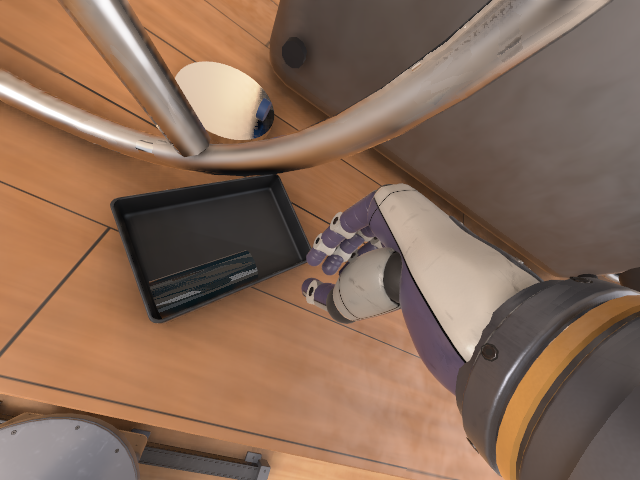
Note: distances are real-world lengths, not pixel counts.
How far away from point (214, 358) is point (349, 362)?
0.161m

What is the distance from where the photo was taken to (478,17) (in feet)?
0.301

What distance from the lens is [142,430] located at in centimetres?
79.0

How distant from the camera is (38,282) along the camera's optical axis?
19.6cm

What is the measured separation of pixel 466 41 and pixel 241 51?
41.0cm

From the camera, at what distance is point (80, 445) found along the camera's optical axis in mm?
562

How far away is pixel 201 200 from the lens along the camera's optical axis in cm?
27.4

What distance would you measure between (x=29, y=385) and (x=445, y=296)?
0.295m

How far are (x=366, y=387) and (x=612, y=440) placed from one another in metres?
0.307

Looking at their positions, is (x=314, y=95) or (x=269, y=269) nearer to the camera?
(x=269, y=269)

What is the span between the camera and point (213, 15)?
0.377 meters

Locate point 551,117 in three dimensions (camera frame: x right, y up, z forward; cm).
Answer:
(29.8, 15.8, 30.1)

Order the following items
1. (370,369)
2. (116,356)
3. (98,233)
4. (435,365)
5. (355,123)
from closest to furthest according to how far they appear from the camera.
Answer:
(435,365) < (355,123) < (116,356) < (98,233) < (370,369)

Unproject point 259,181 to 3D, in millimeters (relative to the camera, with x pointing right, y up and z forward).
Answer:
(-76, 73, 293)

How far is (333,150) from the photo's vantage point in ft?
0.505

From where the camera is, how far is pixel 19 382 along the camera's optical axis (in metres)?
0.176

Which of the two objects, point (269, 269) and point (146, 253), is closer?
point (146, 253)

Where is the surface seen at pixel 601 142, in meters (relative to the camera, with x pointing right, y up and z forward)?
(0.371, 0.128, 0.308)

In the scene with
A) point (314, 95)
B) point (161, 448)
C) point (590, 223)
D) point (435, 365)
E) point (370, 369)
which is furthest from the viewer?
point (161, 448)

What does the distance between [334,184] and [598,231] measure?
493 mm

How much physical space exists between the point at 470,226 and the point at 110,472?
1041mm

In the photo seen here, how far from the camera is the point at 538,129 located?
316 millimetres

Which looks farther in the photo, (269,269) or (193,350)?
(269,269)
